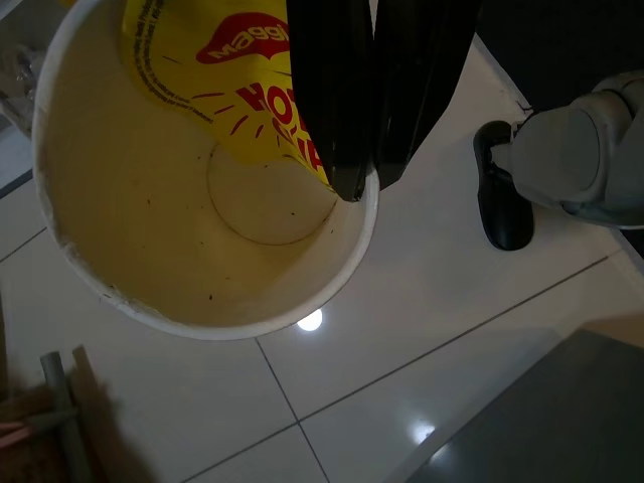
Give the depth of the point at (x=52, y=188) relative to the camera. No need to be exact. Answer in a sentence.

The point at (x=52, y=188) appears at a camera distance of 0.09 m.

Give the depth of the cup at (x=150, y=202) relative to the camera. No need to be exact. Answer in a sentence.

The cup at (x=150, y=202) appears at a camera distance of 0.13 m.

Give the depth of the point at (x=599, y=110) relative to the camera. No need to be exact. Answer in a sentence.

The point at (x=599, y=110) appears at a camera distance of 0.26 m.

